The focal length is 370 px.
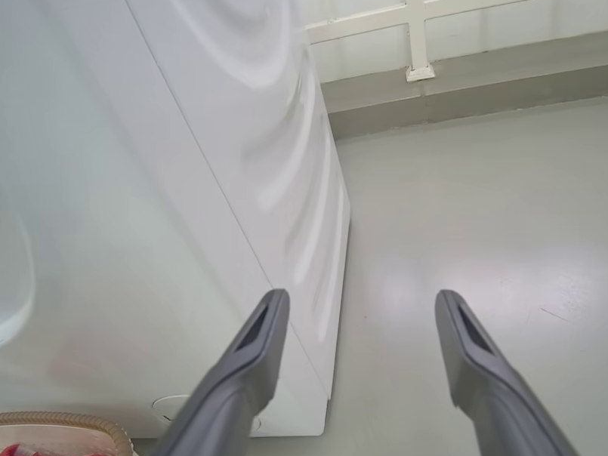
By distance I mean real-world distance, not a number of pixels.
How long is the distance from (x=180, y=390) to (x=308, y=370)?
12.9cm

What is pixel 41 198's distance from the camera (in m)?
0.23

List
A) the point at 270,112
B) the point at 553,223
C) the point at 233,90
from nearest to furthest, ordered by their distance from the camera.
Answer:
the point at 233,90
the point at 270,112
the point at 553,223

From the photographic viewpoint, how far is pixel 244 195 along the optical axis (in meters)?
0.31

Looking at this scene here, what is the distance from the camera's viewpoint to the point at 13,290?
1.082 feet

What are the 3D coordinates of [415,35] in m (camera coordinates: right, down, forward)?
(0.310, -0.535, 1.069)

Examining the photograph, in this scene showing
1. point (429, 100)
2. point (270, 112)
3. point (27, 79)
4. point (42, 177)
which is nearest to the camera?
point (27, 79)

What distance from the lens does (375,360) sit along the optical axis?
511 millimetres

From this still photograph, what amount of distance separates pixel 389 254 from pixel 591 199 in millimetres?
393

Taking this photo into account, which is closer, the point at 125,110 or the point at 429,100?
the point at 125,110

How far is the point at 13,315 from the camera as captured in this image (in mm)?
346

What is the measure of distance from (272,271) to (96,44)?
0.21 m

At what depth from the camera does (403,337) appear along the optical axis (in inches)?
20.76

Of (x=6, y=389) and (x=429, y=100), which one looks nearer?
(x=6, y=389)

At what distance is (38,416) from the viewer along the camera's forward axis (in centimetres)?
41.2

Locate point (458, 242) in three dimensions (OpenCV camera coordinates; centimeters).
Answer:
(27.8, 2.6, 65.5)

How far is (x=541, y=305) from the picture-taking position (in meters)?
0.50

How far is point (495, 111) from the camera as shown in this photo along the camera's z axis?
1.01 meters

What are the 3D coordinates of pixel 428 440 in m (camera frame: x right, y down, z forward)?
(0.145, 0.251, 0.403)

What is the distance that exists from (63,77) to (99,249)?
0.353ft

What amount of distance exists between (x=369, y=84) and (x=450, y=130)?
0.31 metres

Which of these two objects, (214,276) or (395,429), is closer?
(214,276)

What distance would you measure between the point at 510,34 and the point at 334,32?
52.6 cm
